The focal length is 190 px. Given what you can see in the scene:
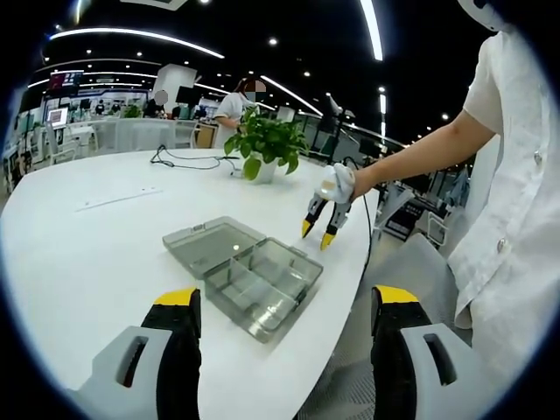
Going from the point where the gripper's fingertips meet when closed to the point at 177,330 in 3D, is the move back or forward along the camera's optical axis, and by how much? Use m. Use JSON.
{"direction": "back", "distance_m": 0.062}

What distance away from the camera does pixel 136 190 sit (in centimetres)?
41.9

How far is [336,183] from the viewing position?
13.22 inches

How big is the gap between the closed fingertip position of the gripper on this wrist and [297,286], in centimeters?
20.4

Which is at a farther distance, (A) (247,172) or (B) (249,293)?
(A) (247,172)

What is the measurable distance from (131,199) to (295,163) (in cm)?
61.5

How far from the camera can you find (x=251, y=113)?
0.721 meters

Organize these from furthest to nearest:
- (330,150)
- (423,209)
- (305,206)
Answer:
(423,209)
(330,150)
(305,206)

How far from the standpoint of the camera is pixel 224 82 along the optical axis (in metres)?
4.556

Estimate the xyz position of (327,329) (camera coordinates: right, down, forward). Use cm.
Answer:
(6.6, 18.1, 23.0)

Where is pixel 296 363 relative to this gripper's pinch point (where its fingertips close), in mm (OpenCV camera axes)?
(12, 133, 54)

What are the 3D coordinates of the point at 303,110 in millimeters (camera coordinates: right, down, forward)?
(618, -3187, 5344)

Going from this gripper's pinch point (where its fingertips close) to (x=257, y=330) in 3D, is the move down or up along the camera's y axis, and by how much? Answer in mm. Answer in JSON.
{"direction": "down", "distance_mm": 102}

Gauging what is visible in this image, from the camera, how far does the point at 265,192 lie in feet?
2.286

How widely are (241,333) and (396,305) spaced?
19.7 cm

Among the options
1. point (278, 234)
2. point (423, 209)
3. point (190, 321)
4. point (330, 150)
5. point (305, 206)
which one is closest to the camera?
point (190, 321)

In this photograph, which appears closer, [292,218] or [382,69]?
[292,218]

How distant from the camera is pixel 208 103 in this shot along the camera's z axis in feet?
15.832

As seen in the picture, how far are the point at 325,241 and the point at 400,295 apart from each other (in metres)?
0.334

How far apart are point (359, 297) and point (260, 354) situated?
23.5 centimetres

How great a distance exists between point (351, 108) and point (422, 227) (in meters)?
4.115

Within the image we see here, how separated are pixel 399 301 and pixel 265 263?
0.920 feet

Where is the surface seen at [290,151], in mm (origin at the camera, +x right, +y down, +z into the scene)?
(27, -228, 708)

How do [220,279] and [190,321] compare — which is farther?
[220,279]

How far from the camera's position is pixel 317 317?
0.249m

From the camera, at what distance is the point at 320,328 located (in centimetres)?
23.0

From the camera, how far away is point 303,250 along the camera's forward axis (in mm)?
414
